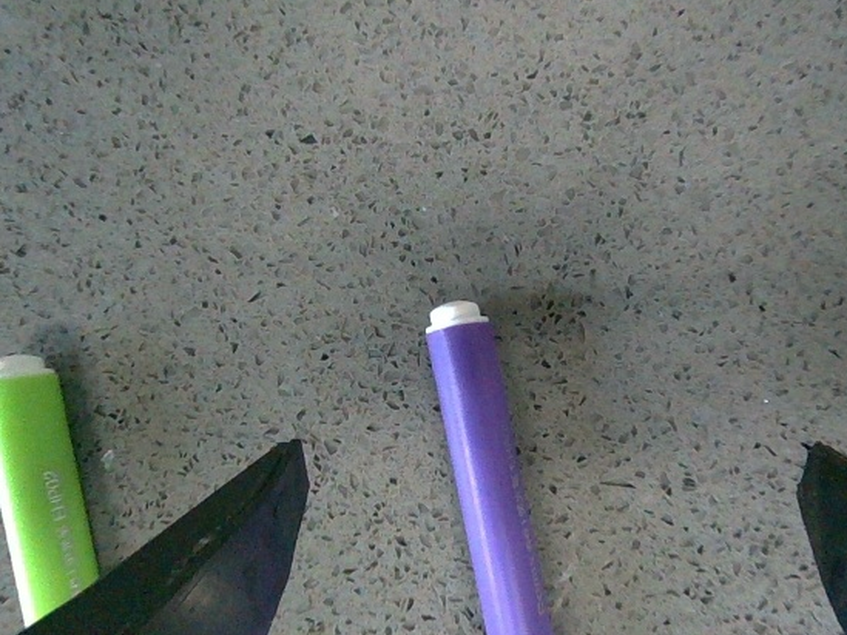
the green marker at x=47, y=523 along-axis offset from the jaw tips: 2.4cm
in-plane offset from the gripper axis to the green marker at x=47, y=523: Left by 11.3cm; down by 3.9cm
